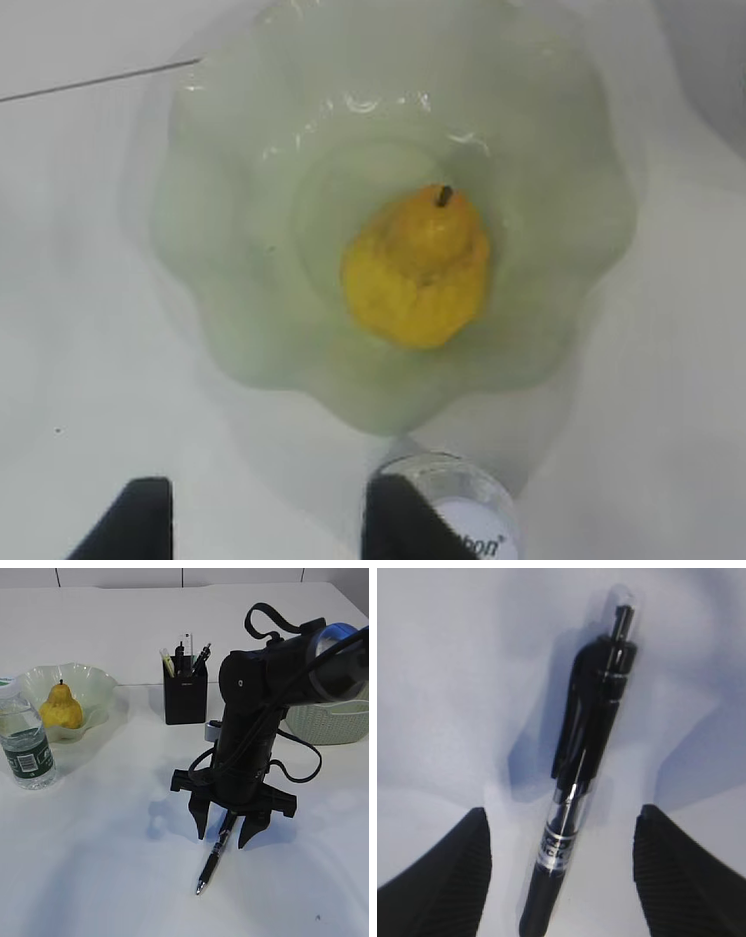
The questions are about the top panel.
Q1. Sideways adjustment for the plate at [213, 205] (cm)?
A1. left 2.2 cm

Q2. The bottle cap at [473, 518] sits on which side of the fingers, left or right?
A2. right

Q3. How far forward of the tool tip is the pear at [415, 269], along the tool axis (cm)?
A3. roughly 25.0 cm

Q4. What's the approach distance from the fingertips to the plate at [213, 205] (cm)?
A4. roughly 31.7 cm

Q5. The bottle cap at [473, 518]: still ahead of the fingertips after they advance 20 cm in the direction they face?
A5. no

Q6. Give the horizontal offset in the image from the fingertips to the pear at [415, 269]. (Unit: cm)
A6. right 6.7 cm

